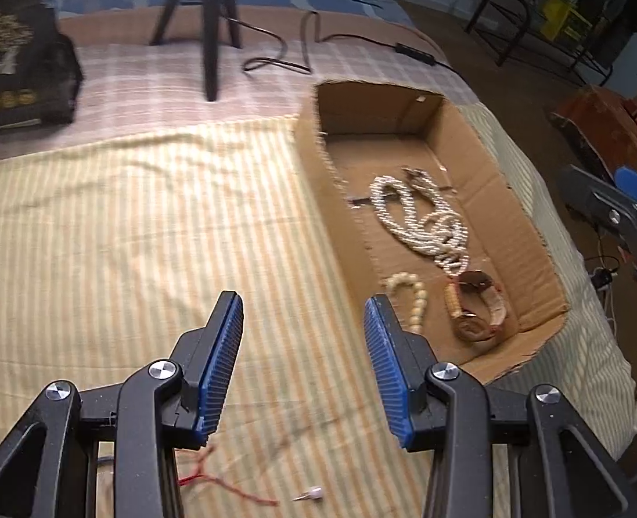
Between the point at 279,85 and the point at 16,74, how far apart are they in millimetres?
272

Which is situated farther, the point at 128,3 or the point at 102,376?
the point at 128,3

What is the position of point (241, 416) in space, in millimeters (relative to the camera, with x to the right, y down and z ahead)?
(-46, 100, 205)

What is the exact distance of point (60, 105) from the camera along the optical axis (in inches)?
9.13

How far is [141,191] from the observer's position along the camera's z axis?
247 millimetres

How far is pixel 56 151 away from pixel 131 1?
0.345 meters

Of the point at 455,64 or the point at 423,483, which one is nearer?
the point at 423,483

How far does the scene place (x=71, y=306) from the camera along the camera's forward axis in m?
0.196

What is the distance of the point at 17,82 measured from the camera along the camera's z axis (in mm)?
190

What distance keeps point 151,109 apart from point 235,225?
5.90 inches

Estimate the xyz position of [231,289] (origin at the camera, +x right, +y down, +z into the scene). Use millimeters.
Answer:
(-58, 21, 239)

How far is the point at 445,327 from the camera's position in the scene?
272mm

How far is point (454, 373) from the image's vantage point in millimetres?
80

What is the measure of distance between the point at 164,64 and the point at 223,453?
1.221 feet

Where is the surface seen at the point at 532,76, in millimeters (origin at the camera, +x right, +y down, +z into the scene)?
(1278, -1006, 1620)

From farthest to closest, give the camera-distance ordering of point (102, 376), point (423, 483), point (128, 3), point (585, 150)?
point (585, 150) → point (128, 3) → point (423, 483) → point (102, 376)

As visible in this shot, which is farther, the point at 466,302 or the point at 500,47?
the point at 500,47

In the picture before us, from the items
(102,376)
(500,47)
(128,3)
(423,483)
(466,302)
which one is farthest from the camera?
(500,47)

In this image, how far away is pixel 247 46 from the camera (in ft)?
1.240

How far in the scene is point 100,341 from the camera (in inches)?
7.67

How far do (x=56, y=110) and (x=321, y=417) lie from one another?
12.93 inches

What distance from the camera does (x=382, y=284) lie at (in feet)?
0.677

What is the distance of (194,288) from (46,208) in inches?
5.34
